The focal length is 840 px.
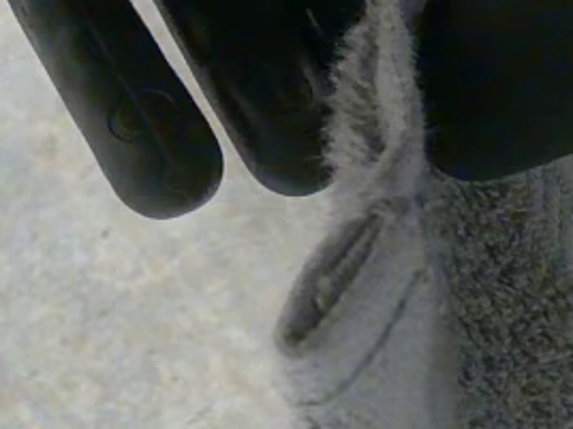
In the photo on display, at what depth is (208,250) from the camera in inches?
29.48

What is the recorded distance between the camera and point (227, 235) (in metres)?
0.752

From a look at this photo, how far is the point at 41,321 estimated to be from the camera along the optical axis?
2.361 feet

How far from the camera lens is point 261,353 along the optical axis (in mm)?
752

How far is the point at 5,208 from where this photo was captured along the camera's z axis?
0.719m

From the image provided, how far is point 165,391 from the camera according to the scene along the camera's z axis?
2.412 ft

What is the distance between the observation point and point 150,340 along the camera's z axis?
735 millimetres

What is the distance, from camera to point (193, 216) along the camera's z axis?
29.44 inches

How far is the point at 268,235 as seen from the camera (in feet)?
2.491
